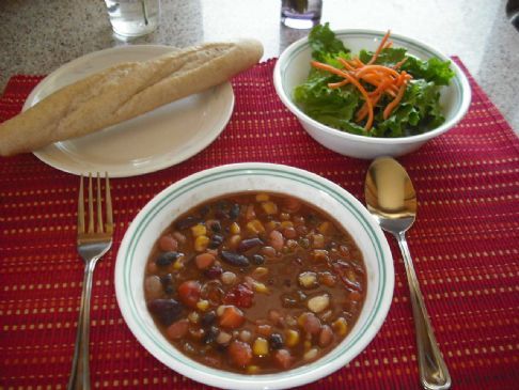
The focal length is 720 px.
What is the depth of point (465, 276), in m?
0.51
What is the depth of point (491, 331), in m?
0.49
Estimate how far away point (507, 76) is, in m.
0.70
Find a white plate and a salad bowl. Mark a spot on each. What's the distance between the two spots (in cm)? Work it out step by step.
White plate: at (136, 133), depth ~ 60.5 cm
Salad bowl: at (357, 142), depth ~ 54.7 cm
Gap in the image plane ~ 17.8 cm
Depth gap = 60.5 - 54.7 = 5.8 cm
Total distance = sqrt(gap in the image plane**2 + depth gap**2) = sqrt(17.8**2 + 5.8**2) = 18.7 cm
